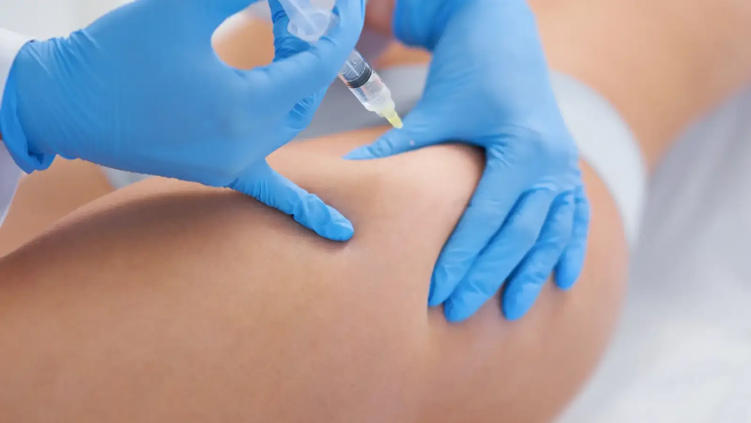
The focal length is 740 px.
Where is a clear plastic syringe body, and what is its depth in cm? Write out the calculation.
Pixel: (369, 87)
Edge pixels: (347, 58), (399, 126)
Span in pixels = sqrt((399 - 347)^2 + (126 - 58)^2) = 86 px
Physical span ≈ 4.5 cm
Depth = focal length * physical span / span in pixels = 740 * 4.5 / 86 = 38.7 cm
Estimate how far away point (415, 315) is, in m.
0.359
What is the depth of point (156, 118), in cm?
31.7
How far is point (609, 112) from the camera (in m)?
0.515
